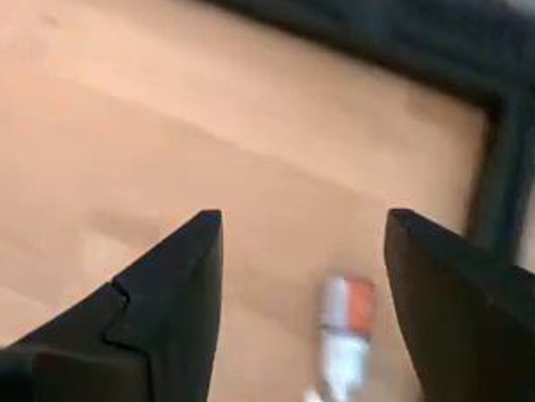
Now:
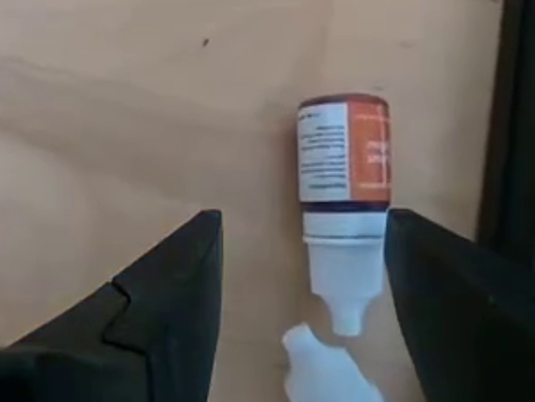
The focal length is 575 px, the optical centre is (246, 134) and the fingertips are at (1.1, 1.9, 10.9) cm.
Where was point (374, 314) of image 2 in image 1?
[355, 396]
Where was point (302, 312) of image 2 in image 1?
[313, 385]
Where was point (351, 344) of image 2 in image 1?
out of view
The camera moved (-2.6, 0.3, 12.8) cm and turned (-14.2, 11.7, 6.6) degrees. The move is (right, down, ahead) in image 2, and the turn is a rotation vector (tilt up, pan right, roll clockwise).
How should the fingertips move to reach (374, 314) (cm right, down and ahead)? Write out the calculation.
In image 1: (355, 396)
Lens distortion: small
Without the rotation = (355, 396) rotated by (14.2, -11.7, -6.6) degrees = (251, 229)
Shift in x = 251 - 374 = -123 px
Pixels from centre = 251 - 246 = 5 px
Depth = (focal length · move right - pixels from centre · move ahead) / shift = (575 · (-2.6) - 5 · 12.8) / (-123) = (-1495 - 64) / (-123) = -1559 / (-123) = 12.7 cm
Right of the camera = (x - centre x) · depth / focal length = (374 - 246) · 12.7 / 575 = 2.8 cm
Down from the camera = (y - centre y) · depth / focal length = (314 - 134) · 12.7 / 575 = 4.0 cm
From the fingertips = (right, down, depth) - fingertips = (2.8, 4.0, 12.7) - (1.1, 1.9, 10.9) = (1.7, 2.1, 1.8) cm
Would closing now pinch that exact spot? no
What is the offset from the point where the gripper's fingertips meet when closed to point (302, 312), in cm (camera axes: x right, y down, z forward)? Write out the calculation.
In image 1: (313, 385)
Lens distortion: small
Without the rotation = (313, 385) rotated by (14.2, -11.7, -6.6) degrees = (213, 226)
Shift in x = 213 - 302 = -89 px
Pixels from centre = 213 - 246 = -33 px
Depth = (focal length · move right - pixels from centre · move ahead) / shift = (575 · (-2.6) - (-33) · 12.8) / (-89) = (-1495 - (-422.4)) / (-89) = -1072.6 / (-89) = 12.1 cm
Right of the camera = (x - centre x) · depth / focal length = (302 - 246) · 12.1 / 575 = 1.2 cm
Down from the camera = (y - centre y) · depth / focal length = (312 - 134) · 12.1 / 575 = 3.7 cm
From the fingertips = (right, down, depth) - fingertips = (1.2, 3.7, 12.1) - (1.1, 1.9, 10.9) = (0.1, 1.8, 1.2) cm
Would closing now pinch that exact spot? no
